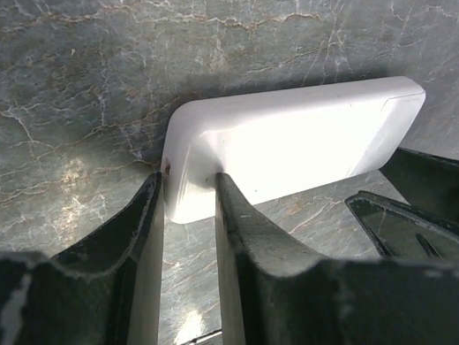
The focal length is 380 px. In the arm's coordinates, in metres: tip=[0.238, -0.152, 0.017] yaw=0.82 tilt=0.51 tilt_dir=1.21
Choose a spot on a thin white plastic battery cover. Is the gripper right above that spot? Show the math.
Thin white plastic battery cover: pixel (294, 139)
Going straight down, the gripper lands at: (190, 181)
Gap right in the image ≈ 0.044 m
Gap up in the image ≈ 0.010 m
Image right, in the arm's axes = (cos(yaw), sin(yaw)) = (cos(0.82), sin(0.82)) = (0.682, 0.731)
Image up, in the arm's axes = (-sin(yaw), cos(yaw)) = (-0.731, 0.682)
Move = gap right * image right + gap up * image up = 0.044 * (0.682, 0.731) + 0.010 * (-0.731, 0.682) = (0.023, 0.039) m
New position = tip + move = (0.238, -0.152) + (0.023, 0.039) = (0.261, -0.113) m
Length of the move = sqrt(0.023^2 + 0.039^2) = 0.045 m
Lined up (within 0.02 m)? 0.045 >= 0.02, so no
